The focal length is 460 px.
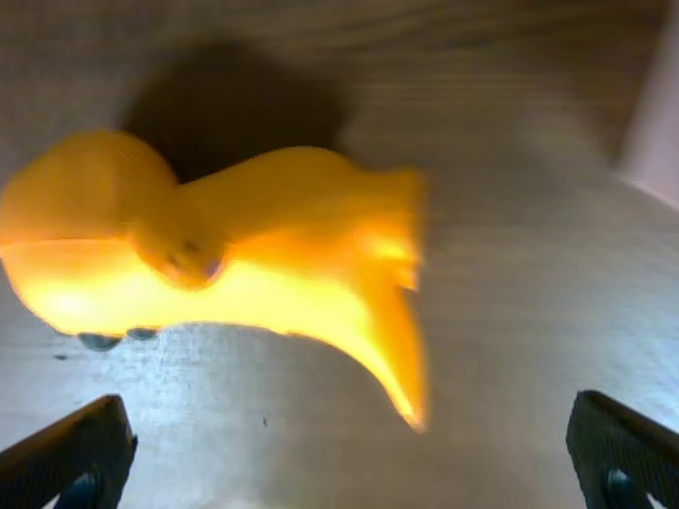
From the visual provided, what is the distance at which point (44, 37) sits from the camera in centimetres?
17.6

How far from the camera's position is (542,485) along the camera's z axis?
21.0 centimetres

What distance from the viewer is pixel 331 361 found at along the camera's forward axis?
206mm

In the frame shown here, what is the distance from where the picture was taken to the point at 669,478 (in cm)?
6.5

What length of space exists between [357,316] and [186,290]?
1.93 inches

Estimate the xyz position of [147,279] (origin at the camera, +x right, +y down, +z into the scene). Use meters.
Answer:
(-0.055, 0.007, 0.133)

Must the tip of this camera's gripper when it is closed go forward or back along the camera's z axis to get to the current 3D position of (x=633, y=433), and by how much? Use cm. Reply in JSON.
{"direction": "back", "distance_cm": 2.2}

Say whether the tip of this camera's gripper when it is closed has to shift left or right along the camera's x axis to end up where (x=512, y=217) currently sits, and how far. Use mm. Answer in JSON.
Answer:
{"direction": "right", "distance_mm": 62}

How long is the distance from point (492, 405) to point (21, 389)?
0.800ft

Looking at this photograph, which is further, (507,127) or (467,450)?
(467,450)

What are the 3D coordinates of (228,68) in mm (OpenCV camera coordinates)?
(-40, -67, 167)

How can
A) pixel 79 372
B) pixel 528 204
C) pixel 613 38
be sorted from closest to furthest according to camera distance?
pixel 613 38, pixel 528 204, pixel 79 372

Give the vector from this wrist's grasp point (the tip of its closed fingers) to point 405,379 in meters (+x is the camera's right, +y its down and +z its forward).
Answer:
(0.018, 0.005, 0.047)

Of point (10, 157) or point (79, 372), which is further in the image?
point (79, 372)

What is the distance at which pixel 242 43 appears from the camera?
163 millimetres

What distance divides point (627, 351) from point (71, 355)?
0.256 metres

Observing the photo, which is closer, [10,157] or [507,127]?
[507,127]

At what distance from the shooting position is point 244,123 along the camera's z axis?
0.174m

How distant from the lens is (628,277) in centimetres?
16.7

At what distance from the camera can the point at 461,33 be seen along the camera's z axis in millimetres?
149

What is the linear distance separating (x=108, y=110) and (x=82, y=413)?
0.449 ft

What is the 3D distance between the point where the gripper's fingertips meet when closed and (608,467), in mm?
49

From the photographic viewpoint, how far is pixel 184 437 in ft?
0.792

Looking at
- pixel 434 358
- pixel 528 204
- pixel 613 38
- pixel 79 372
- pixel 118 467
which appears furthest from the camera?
pixel 79 372

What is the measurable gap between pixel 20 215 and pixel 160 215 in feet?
0.148

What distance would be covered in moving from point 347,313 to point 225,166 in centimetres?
8.6

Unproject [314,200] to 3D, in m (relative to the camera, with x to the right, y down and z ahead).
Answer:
(-0.007, -0.015, 0.127)
